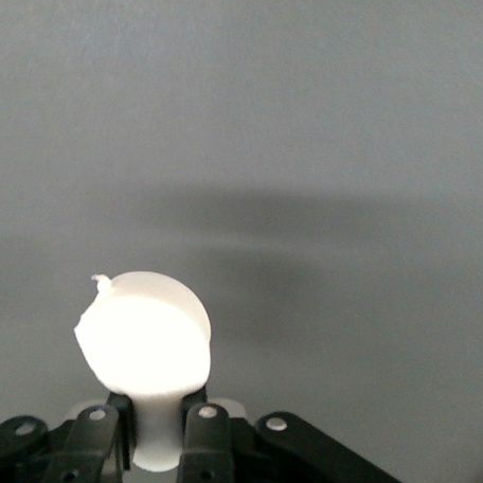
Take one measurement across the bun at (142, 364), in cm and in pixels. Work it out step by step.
Physical span ~ 6.6 cm
Edges: (142, 271), (142, 467)
Span in pixels = 467 - 271 = 196 px
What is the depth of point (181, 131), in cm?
28.0
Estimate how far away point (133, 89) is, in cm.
27.0
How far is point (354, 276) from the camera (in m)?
0.319
